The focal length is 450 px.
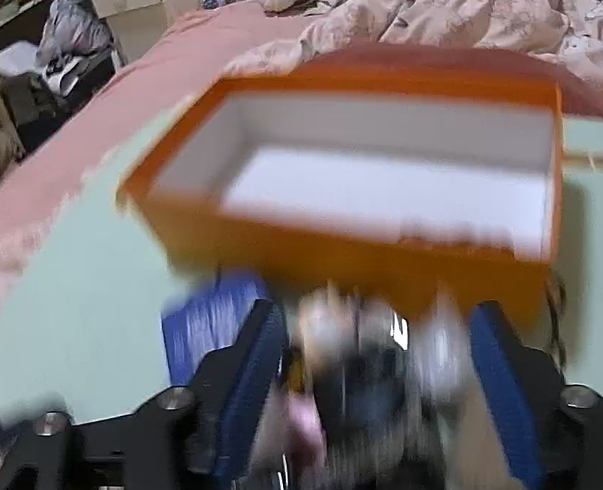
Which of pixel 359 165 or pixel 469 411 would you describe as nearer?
pixel 469 411

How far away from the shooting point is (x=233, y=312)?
0.713ft

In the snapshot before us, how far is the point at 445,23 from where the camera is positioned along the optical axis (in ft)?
1.661

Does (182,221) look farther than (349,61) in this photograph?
No

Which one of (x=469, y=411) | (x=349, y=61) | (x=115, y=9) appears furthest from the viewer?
(x=115, y=9)

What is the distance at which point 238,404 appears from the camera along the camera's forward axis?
8.2cm

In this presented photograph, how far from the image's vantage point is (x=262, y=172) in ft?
1.028

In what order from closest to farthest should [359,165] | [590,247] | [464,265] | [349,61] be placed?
[464,265] < [590,247] < [359,165] < [349,61]

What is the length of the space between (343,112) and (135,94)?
0.724 meters

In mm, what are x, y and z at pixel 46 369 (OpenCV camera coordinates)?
(-165, 82, 245)

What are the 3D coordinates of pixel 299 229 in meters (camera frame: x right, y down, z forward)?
(-0.001, -0.007, 0.199)

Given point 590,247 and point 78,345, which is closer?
point 590,247

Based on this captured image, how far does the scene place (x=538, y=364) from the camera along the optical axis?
81 mm

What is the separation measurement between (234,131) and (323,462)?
0.247m

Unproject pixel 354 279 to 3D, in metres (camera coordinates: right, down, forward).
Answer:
(0.025, 0.017, 0.216)

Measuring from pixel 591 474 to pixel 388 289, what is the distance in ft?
0.525

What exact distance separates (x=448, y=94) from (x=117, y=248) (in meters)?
0.246

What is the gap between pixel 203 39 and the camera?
1.021 meters

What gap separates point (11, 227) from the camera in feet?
1.773

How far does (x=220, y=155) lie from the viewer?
0.315 meters

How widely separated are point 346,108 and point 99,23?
160.3 cm

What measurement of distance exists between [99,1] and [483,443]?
1745 millimetres

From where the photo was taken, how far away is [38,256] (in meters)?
0.318
